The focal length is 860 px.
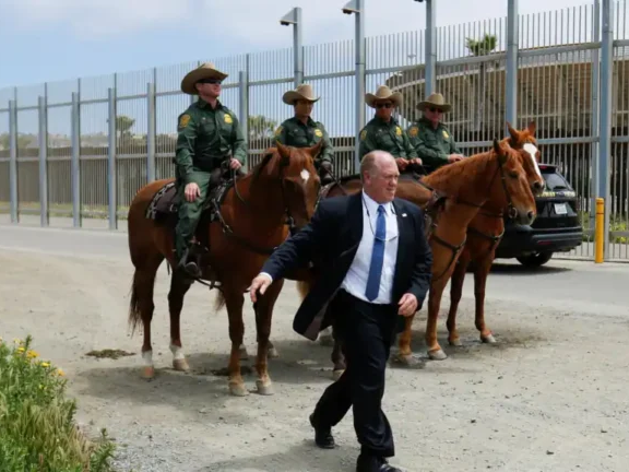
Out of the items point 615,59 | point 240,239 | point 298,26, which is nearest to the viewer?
point 240,239

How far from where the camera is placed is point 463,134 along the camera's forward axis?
20.5 m

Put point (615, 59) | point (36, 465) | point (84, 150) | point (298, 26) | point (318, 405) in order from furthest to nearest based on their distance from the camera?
point (84, 150)
point (298, 26)
point (615, 59)
point (318, 405)
point (36, 465)

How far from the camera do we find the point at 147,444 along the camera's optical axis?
5.65m

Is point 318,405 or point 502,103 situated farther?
point 502,103

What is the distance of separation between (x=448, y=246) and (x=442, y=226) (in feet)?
0.65

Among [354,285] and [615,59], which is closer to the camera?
[354,285]

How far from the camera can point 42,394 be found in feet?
17.2

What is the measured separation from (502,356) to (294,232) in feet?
9.19

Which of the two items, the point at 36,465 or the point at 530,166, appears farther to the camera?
the point at 530,166

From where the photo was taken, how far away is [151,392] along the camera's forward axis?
7.18 metres

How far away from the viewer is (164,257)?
321 inches

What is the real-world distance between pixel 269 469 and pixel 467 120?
16.4m

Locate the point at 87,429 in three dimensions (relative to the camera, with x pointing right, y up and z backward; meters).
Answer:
(-1.58, -1.35, -6.00)

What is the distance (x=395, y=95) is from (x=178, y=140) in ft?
8.80

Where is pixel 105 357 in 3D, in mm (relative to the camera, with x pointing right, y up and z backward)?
(-2096, -1221, -8622)

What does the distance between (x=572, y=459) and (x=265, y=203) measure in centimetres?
322

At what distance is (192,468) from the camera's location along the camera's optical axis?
16.8ft

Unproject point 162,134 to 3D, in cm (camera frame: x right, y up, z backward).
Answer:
(-513, 340, -2892)

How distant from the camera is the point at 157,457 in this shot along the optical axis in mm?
5361

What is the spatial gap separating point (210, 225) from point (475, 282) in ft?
10.4

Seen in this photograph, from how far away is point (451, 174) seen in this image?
8.30 m

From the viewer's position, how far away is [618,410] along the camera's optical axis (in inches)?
244
